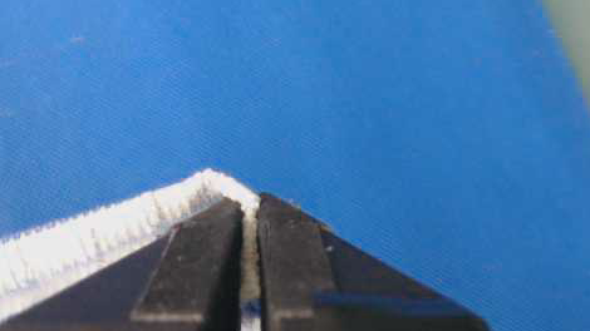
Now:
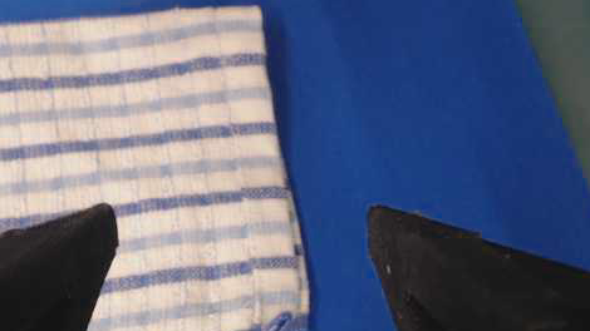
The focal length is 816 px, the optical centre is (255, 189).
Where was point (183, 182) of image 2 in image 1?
hidden
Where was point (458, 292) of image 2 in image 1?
on the gripper
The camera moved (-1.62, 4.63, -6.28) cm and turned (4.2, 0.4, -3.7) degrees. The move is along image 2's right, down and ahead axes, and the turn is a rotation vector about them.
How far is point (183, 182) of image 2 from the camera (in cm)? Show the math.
Match in image 1: hidden, so can't triangulate
Depth by eye ~ 30.9 cm
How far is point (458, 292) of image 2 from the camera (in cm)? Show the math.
Match in image 1: it moves with the camera, so can't triangulate
Depth by eye ~ 11.0 cm
